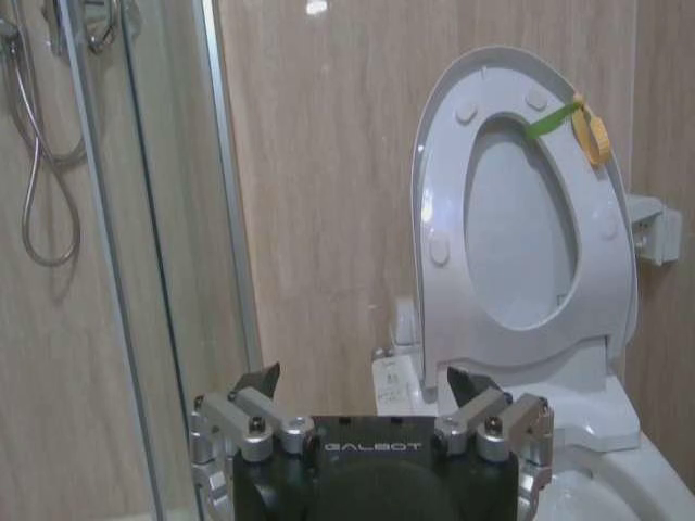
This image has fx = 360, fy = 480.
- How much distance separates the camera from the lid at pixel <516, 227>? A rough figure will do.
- 69 cm
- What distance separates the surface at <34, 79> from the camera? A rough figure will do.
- 92 cm
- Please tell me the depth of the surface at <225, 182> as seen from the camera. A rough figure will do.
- 92 cm
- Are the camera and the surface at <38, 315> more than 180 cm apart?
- No
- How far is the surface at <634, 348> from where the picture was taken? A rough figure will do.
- 101 cm
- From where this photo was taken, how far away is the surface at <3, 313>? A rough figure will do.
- 99 cm
